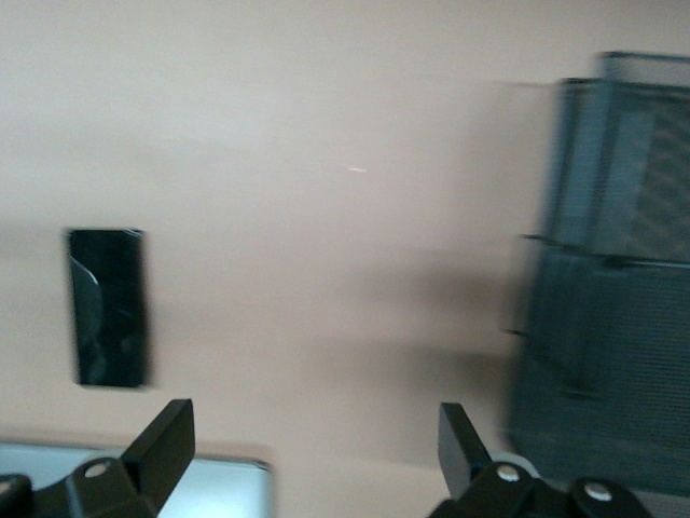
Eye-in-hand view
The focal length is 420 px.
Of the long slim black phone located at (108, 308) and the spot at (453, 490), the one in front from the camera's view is the spot at (453, 490).
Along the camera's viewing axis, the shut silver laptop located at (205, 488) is 16.7in out.
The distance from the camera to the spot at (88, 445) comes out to 17.0in.
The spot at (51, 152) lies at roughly 15.4in from the camera.
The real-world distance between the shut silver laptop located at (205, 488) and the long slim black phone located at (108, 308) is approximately 8.2in.
